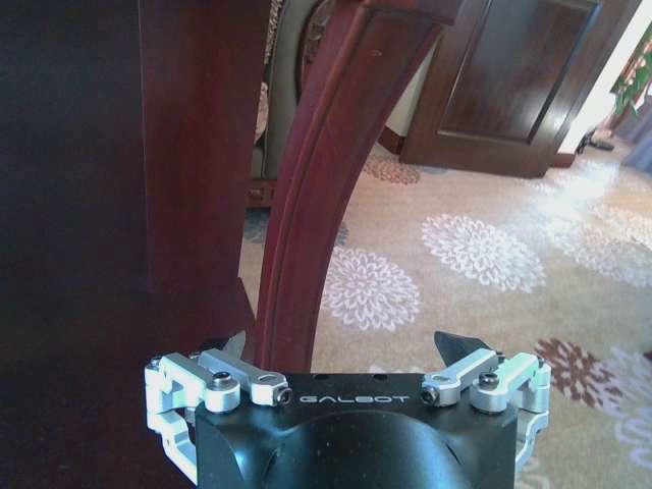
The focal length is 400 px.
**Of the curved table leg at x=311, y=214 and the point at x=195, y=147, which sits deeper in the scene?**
The point at x=195, y=147 is deeper.

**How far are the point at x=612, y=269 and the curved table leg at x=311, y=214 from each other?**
That's roughly 1.51 m.

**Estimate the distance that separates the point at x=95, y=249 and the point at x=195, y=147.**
Around 0.26 m, point to point.

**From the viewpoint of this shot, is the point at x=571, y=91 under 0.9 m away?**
No.

